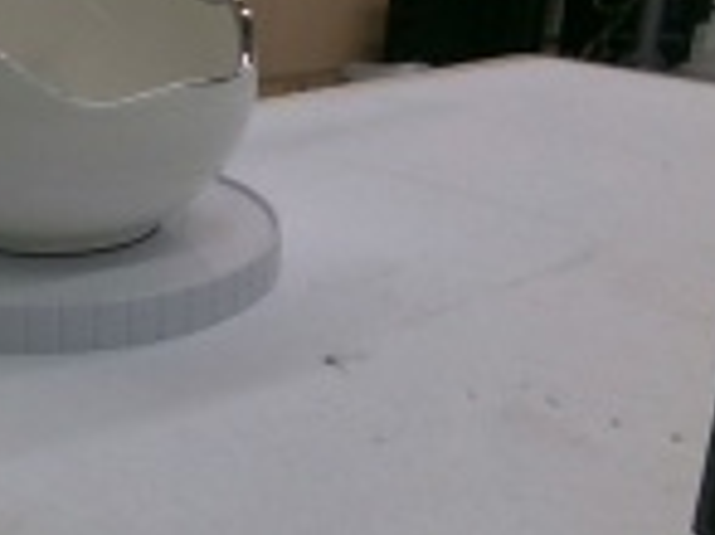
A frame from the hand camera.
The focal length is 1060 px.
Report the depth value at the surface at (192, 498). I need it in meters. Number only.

0.231

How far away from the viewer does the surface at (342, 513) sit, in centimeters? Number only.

23.4

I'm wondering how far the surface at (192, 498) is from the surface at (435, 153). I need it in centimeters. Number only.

37.5

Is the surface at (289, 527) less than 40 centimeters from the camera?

yes

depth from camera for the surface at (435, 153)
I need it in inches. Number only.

22.9

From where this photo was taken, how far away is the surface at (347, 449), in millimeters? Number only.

262

